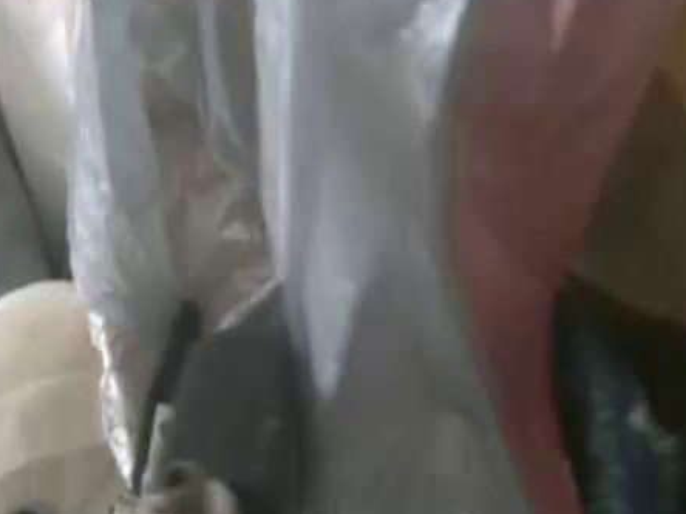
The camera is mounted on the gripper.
How far is pixel (50, 253) from where the picture was taken? Tell me briefly.
Answer: Relative to the camera, pixel (50, 253) sits at a depth of 74.5cm.
is pixel (22, 224) closer than 30cm to the camera
Answer: No.
From where this photo was taken, how far away is pixel (36, 263)? Tell me briefly.
Answer: Pixel (36, 263) is at a depth of 70.6cm.
Is it the case that pixel (28, 193) lies farther from the camera than pixel (53, 471)?
Answer: Yes.
Compute the norm of the vector from pixel (22, 224) to pixel (50, 253). Tell me briefly.
Answer: A straight line from pixel (22, 224) to pixel (50, 253) would be 4.5cm long.
